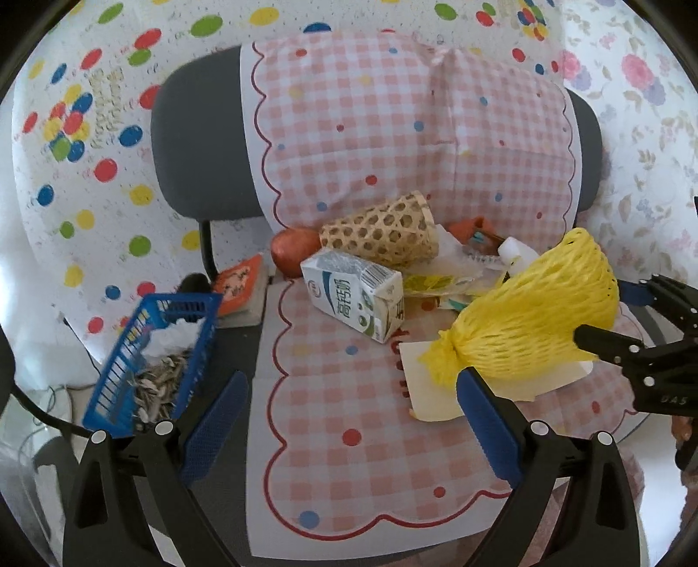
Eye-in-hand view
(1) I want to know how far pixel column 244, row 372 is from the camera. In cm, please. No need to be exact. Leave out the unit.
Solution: 25
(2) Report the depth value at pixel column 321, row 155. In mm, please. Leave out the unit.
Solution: 311
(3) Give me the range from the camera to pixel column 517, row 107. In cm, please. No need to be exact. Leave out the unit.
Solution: 29
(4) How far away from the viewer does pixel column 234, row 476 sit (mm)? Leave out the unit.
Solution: 169
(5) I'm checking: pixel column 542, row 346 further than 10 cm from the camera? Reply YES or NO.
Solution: YES.
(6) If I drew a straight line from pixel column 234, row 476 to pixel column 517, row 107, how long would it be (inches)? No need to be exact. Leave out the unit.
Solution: 24
